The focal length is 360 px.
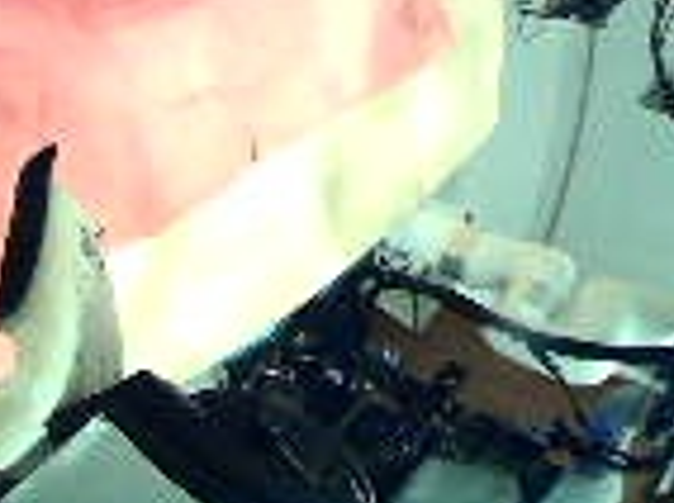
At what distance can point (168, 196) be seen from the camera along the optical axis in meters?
0.241

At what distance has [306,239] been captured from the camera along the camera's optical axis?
1.485ft

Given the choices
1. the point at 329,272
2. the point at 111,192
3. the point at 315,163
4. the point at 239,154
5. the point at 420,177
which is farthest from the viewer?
the point at 420,177

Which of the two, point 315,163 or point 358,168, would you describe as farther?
point 358,168

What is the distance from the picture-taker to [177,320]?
1.230 feet

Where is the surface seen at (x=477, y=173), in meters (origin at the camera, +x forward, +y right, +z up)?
(1.507, 0.591, 0.284)

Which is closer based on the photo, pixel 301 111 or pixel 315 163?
pixel 301 111

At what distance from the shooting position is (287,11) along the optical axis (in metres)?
0.238

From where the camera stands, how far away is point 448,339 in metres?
1.883

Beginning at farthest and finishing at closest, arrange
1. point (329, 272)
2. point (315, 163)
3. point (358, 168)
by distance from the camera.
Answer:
1. point (329, 272)
2. point (358, 168)
3. point (315, 163)

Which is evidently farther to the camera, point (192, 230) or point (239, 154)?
point (192, 230)

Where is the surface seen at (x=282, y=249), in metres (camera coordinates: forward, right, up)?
(0.429, -0.061, 0.002)

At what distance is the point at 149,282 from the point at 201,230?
0.068 m

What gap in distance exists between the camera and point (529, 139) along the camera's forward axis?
1247 millimetres

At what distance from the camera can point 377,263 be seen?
2.355 ft

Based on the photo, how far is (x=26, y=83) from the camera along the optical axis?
135 mm

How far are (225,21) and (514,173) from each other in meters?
1.421

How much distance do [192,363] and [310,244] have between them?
0.200m

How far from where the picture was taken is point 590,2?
8.69 inches

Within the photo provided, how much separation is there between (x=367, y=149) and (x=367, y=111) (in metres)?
0.053

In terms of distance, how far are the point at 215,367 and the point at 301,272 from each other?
0.639ft

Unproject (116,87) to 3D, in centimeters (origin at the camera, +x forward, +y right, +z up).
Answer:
(17.4, -13.2, 8.5)

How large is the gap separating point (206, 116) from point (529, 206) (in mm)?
1501
